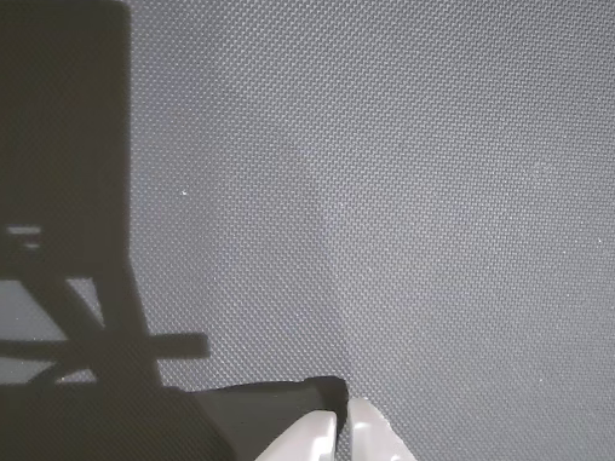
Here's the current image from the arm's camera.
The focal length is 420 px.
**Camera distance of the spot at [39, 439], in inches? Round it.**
4 in

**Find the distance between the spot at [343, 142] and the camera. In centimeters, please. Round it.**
10 cm

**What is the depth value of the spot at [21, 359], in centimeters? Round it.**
9 cm

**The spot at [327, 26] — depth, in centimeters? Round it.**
10 cm

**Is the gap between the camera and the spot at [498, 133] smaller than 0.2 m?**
yes

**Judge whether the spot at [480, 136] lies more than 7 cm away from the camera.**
yes

